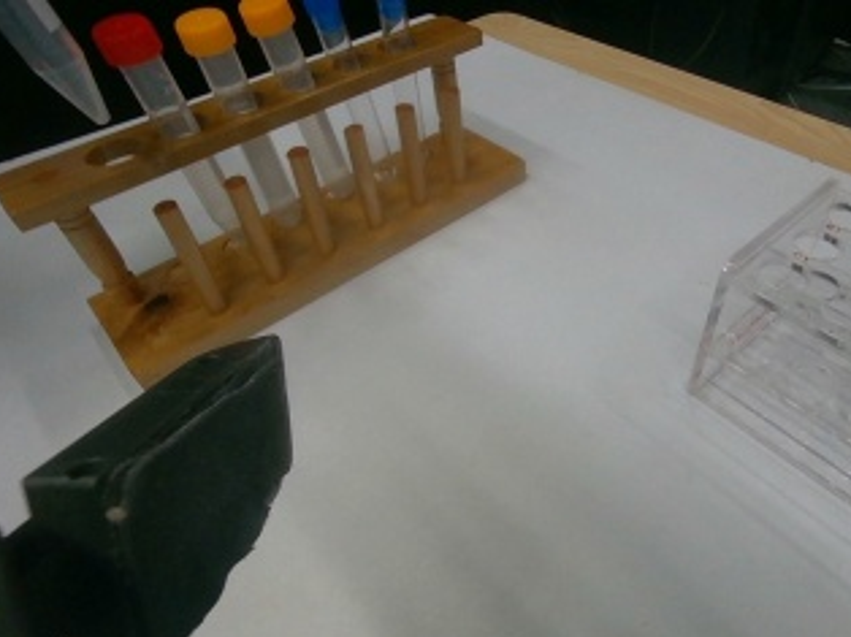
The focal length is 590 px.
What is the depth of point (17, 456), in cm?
24.5
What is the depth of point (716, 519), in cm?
21.7
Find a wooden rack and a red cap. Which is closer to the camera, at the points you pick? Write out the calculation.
Wooden rack: pixel (174, 310), depth ~ 28.1 cm
Red cap: pixel (126, 36), depth ~ 22.0 cm
Compare the depths: 22.0 < 28.1
Closer: red cap
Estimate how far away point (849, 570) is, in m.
0.20
